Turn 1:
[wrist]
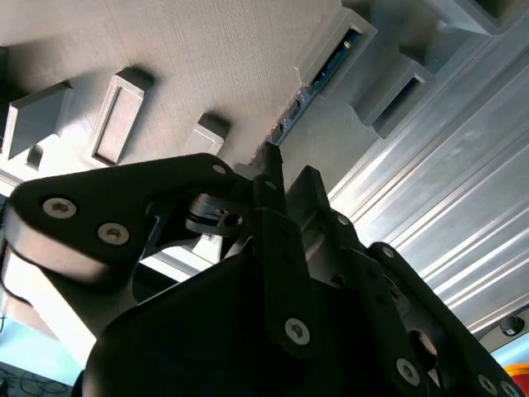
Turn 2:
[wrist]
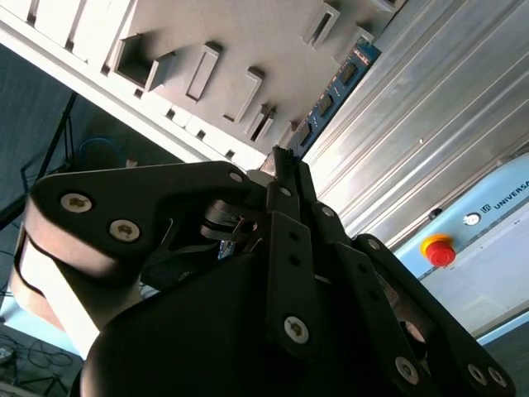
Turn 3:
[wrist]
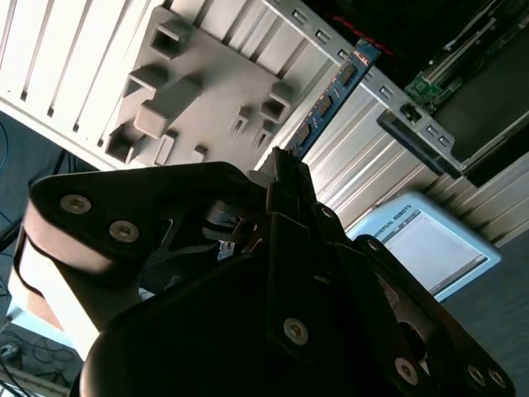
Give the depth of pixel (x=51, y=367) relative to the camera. Roughly 2.448 metres from the viewpoint.
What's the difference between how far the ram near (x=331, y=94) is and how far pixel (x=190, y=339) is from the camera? Around 0.095 metres deeper.
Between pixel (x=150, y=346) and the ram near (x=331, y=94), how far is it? It comes to 0.135 metres.
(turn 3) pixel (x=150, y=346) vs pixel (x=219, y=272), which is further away The more distant is pixel (x=219, y=272).
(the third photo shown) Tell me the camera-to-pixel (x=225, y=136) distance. It's about 0.465 metres away.
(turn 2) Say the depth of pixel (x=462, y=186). About 0.379 metres from the camera.
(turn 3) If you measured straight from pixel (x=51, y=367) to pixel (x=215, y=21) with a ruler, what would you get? About 2.980 metres, straight-line.
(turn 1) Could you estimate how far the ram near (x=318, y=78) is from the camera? 0.147 metres, roughly.
